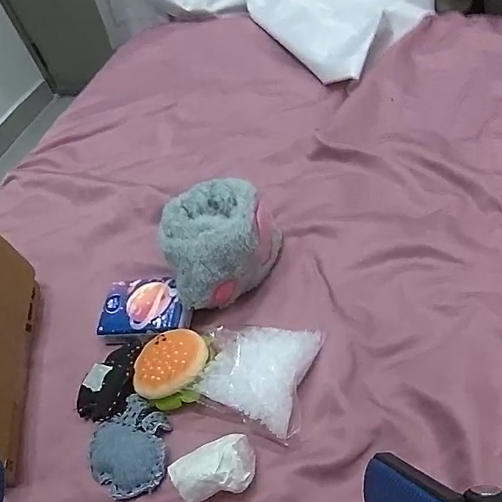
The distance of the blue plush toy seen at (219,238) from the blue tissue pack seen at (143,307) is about 3.2 inches.
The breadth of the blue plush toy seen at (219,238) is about 3.0 inches.
